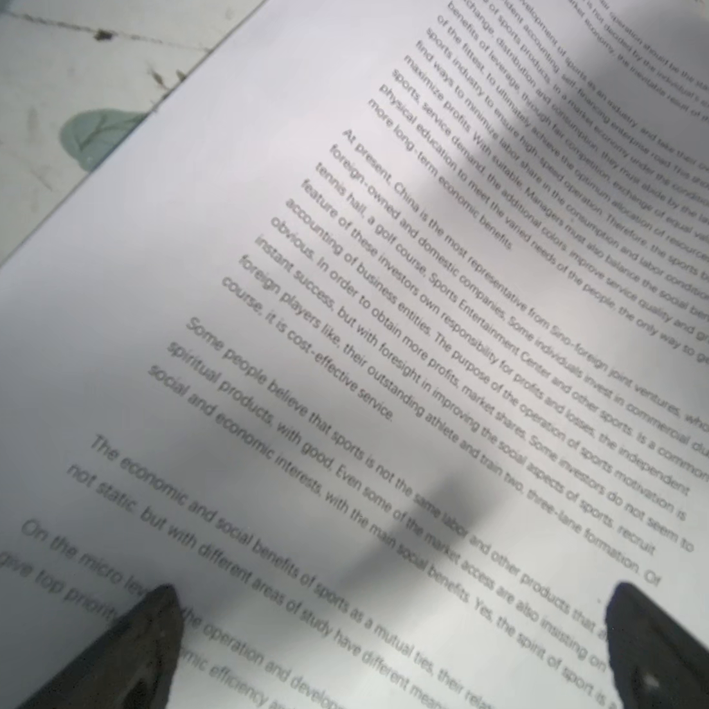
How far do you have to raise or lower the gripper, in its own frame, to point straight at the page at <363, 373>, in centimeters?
It's 3.2 cm up.
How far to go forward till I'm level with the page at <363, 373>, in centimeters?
4.3 cm or so.
